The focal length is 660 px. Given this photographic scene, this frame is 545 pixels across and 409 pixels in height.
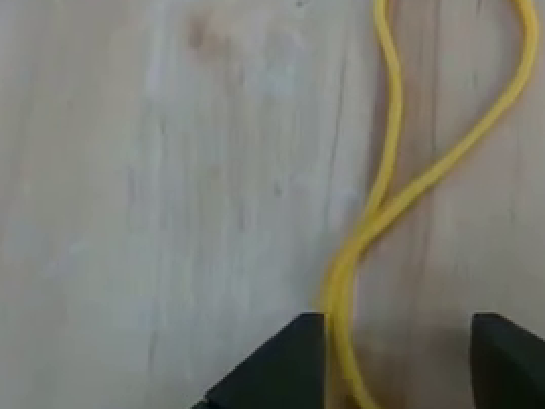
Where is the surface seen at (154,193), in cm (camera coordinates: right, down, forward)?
(-2.1, -0.2, 12.2)

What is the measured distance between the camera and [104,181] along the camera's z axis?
12.5 centimetres

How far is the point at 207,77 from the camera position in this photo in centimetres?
12.4

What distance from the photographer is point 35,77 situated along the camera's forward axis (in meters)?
0.132

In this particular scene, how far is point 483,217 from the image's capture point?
10.8cm

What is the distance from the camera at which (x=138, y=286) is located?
0.120 metres

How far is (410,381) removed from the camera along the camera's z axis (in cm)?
10.6

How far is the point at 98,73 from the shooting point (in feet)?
0.423

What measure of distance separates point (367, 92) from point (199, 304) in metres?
0.047

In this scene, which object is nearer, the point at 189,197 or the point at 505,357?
the point at 505,357

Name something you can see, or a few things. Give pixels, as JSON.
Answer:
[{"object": "yellow band", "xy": [367, 407]}]

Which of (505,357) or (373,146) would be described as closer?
(505,357)

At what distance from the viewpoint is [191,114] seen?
0.404 feet

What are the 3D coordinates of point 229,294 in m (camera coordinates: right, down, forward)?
(-0.007, 0.016, 0.116)

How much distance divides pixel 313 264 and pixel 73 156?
4.9cm

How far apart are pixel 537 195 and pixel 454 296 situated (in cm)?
2.2
